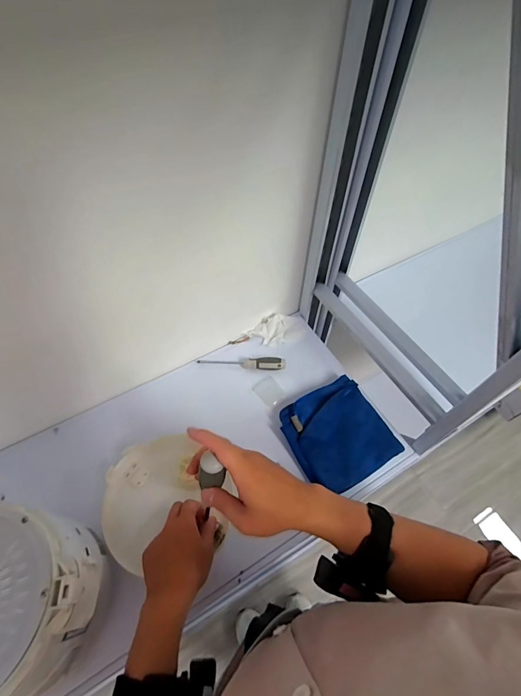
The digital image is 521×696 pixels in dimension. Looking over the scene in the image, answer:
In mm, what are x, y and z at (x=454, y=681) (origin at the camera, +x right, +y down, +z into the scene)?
(121, 207, 216)

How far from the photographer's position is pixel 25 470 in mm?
620

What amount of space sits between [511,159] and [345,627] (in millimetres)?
471

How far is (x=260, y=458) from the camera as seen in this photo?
407 millimetres

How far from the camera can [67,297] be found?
2.022 feet

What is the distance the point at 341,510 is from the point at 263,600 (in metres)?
1.20

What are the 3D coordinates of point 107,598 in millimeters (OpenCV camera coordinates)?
(-219, 358, 496)

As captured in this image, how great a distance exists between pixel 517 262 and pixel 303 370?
438 millimetres

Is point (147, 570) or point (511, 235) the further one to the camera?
point (147, 570)

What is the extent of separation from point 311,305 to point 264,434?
31.7 cm

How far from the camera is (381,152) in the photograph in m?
0.55

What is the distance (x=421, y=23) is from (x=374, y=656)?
0.67 m

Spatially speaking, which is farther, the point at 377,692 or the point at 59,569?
the point at 59,569

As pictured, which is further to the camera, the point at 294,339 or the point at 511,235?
the point at 294,339

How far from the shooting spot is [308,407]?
2.149ft

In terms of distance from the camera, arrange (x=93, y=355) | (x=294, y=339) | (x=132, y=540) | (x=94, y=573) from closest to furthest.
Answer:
1. (x=94, y=573)
2. (x=132, y=540)
3. (x=93, y=355)
4. (x=294, y=339)

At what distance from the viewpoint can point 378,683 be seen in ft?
0.81

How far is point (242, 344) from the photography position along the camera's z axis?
784mm

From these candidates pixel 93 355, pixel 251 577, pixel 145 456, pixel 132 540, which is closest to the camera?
pixel 132 540

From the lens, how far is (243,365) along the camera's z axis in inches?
28.94

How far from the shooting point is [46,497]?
1.923ft

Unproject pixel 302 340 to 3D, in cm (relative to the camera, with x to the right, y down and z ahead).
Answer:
(9.5, -1.8, 78.1)

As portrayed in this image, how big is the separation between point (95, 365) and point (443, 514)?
1512 mm
